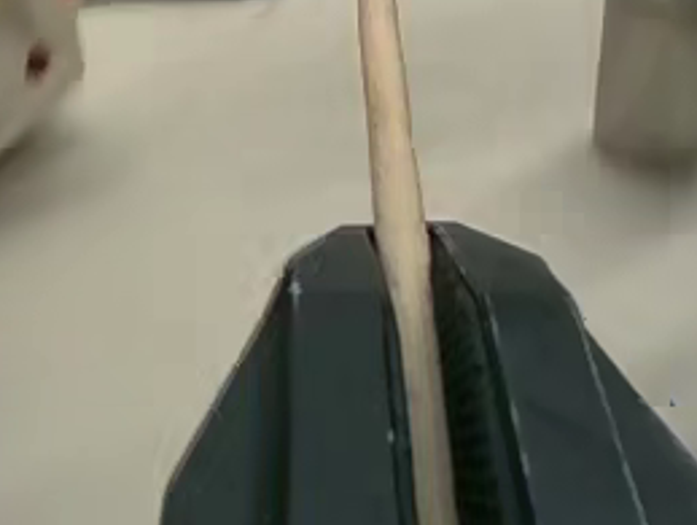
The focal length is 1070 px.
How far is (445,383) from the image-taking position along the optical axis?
0.082 m

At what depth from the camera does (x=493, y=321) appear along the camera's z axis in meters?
0.075

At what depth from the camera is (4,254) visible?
380 millimetres

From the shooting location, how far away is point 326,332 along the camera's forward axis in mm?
74

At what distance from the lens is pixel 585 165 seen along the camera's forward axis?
411mm

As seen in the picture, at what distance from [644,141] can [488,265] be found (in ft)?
1.091

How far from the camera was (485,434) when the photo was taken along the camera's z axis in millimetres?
69

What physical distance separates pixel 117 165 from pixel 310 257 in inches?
13.64

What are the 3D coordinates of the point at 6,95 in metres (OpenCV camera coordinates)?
(-0.120, -0.058, 0.362)

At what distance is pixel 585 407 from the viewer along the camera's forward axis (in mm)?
69

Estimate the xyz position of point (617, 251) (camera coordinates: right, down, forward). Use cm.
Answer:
(9.3, -0.4, 37.4)

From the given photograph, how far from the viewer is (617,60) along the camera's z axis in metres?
0.383

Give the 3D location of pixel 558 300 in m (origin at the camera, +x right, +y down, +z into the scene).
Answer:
(0.015, 0.003, 0.078)

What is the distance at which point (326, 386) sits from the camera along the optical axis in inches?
2.72
